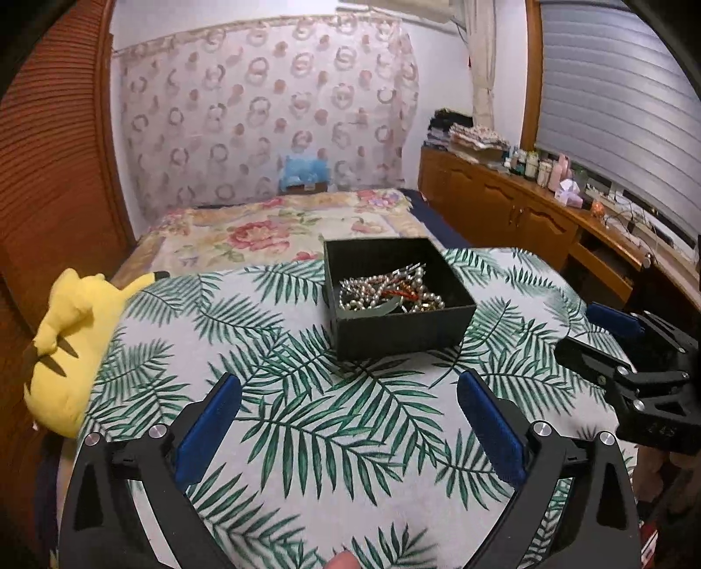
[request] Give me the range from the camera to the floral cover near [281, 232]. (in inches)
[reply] 42.0
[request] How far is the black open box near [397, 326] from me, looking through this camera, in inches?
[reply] 8.8
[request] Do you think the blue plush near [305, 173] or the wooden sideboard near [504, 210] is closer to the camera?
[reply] wooden sideboard
